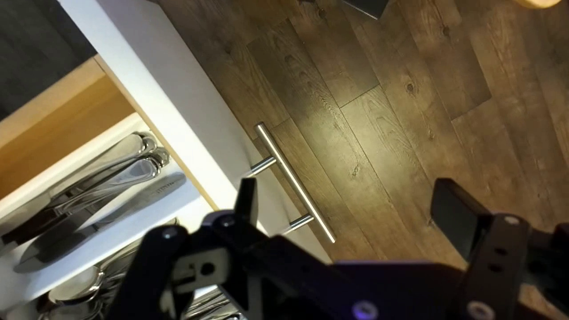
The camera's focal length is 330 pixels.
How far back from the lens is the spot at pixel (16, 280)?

Roughly 14.4 inches.

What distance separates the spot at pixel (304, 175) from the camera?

Roughly 45.0 inches.

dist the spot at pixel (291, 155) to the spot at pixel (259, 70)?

Roughly 11.8 inches.

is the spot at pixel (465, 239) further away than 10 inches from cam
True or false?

False.

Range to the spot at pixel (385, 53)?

Roughly 40.2 inches.

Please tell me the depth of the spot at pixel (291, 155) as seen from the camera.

Roughly 44.0 inches.

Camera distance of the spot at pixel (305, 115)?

Roughly 42.4 inches.

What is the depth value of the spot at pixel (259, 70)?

Roughly 40.3 inches.

